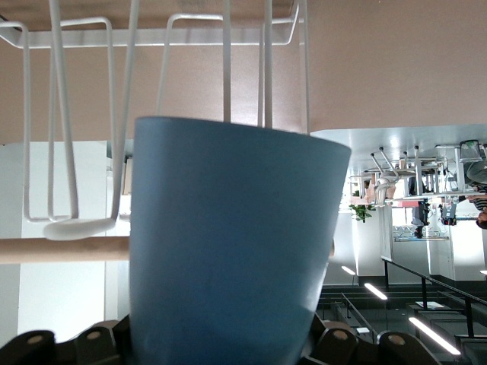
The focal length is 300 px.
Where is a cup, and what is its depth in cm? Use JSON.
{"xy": [229, 243], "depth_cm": 8.0}
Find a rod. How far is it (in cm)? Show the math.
Pixel: (61, 249)
Edges: (64, 241), (64, 261)
Size in the image = 261 − 241 = 20 px
Physical size ≈ 1.1 cm
Distance = focal length × physical size ÷ size in the image = 300 × 1.1 ÷ 20 = 16.5 cm
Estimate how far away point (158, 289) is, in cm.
8.6
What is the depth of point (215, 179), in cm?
7.6
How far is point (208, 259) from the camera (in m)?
0.080
